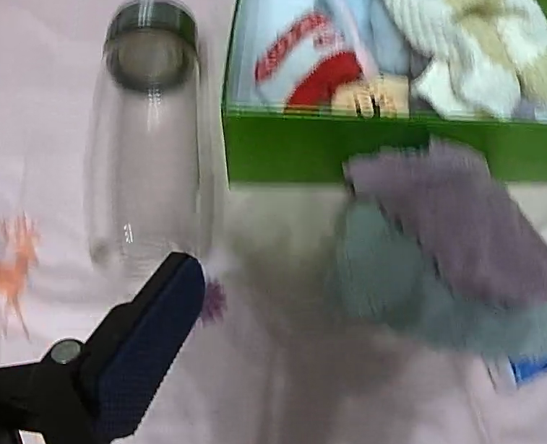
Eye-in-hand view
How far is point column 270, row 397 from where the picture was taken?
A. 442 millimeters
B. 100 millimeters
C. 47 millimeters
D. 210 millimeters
D
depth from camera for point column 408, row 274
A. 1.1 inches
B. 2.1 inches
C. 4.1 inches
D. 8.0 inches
D
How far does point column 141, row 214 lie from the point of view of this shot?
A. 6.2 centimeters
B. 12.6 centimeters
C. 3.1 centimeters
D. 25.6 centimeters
D
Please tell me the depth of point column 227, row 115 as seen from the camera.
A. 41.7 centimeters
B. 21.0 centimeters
B
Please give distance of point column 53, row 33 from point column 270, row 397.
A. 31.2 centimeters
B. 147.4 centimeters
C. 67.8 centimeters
A
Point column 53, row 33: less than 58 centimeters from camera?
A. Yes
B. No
A
